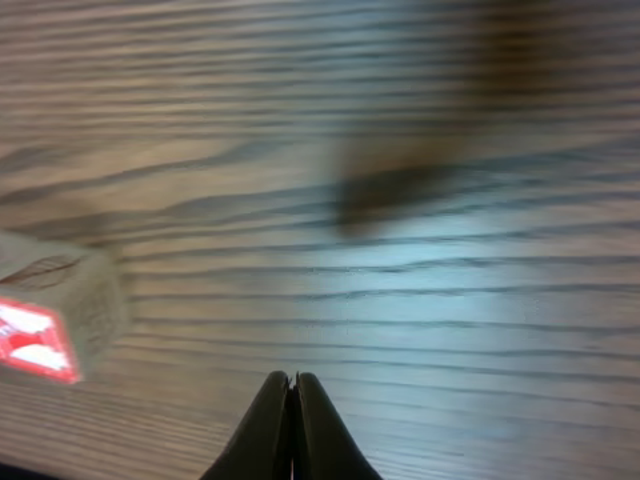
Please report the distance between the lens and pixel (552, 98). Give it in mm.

About 87 millimetres

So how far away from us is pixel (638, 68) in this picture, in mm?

About 82 millimetres

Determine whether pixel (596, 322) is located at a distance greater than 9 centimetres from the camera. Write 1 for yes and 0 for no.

1

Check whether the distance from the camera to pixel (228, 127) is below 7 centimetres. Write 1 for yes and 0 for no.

0

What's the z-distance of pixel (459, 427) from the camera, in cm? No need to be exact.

About 14 centimetres

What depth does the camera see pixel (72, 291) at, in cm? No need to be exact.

About 12 centimetres

